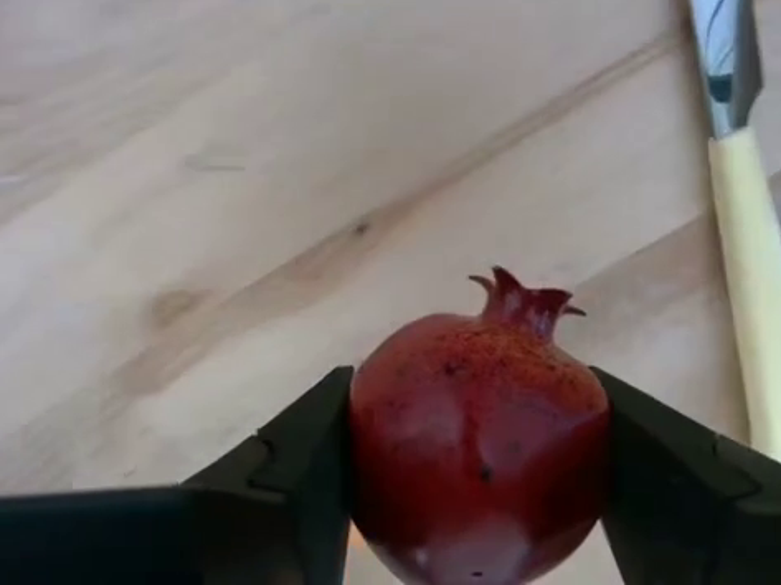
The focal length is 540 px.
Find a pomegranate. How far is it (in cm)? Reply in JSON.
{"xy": [479, 417], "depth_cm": 7.6}
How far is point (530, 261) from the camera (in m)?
0.14
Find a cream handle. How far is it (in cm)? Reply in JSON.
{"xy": [776, 359], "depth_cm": 14.4}
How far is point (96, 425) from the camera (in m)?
0.16
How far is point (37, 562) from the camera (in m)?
0.04
